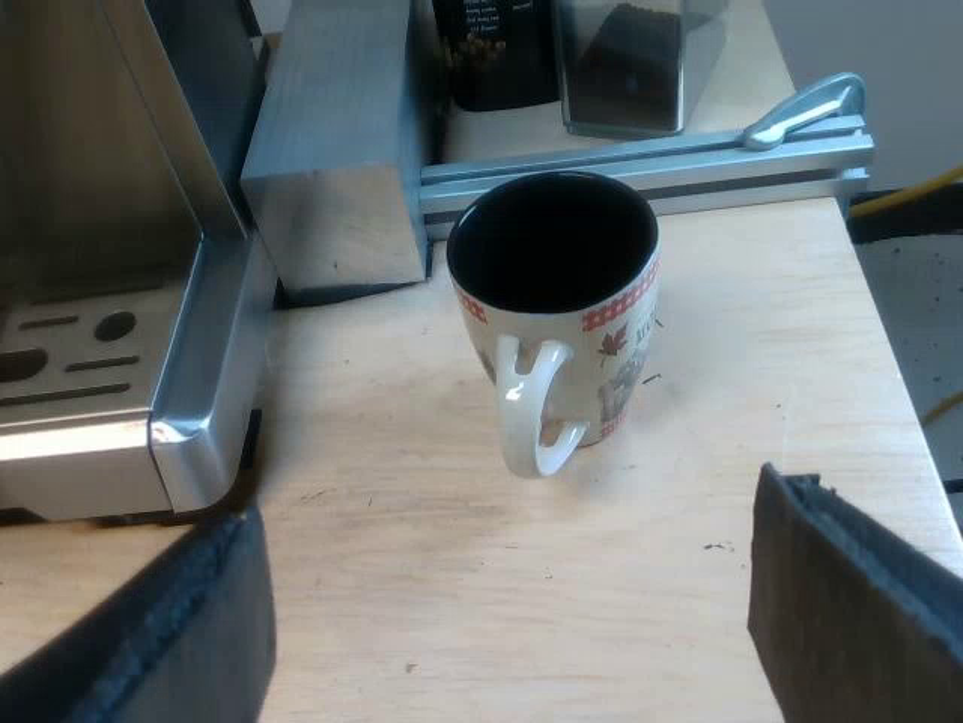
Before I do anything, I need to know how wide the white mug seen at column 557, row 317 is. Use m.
0.075
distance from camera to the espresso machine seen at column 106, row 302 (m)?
0.443
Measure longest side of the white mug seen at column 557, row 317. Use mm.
117
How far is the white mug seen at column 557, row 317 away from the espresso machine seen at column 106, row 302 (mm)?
236
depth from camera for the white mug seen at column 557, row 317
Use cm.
33.3
